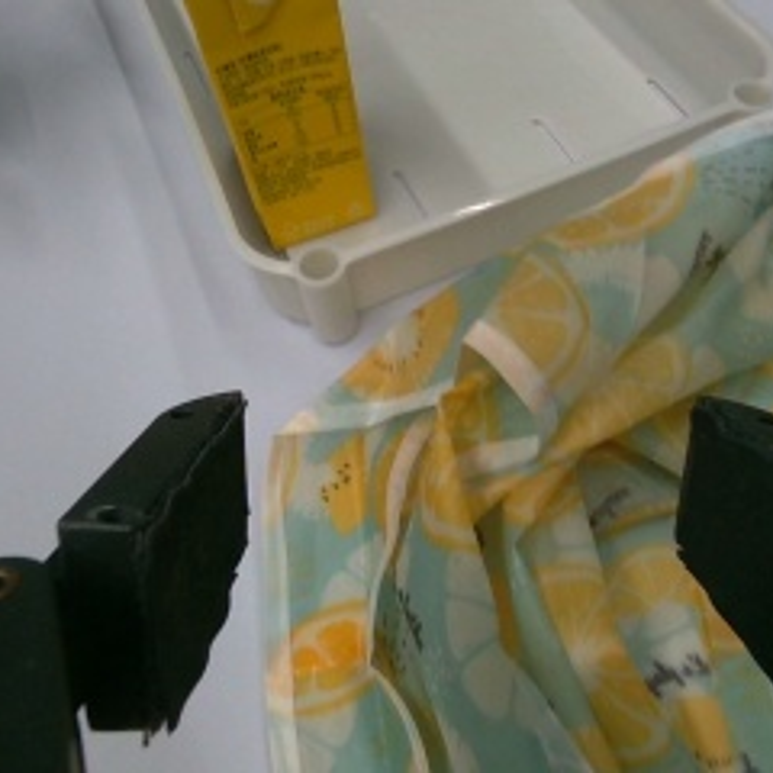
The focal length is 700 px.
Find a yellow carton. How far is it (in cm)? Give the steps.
Pixel: (268, 40)
Edges: (230, 125), (353, 87)
Apparent size = √((353 − 230)² + (125 − 87)²) = 129 px
Real size ≈ 4.0 cm
Distance from the camera = focal length × real size ÷ apparent size = 700 × 4.0 ÷ 129 = 21.7 cm
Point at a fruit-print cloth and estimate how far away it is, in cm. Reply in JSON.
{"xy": [439, 623], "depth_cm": 15.0}
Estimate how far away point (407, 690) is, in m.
0.170
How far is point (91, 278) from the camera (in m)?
0.272
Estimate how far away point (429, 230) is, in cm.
22.1
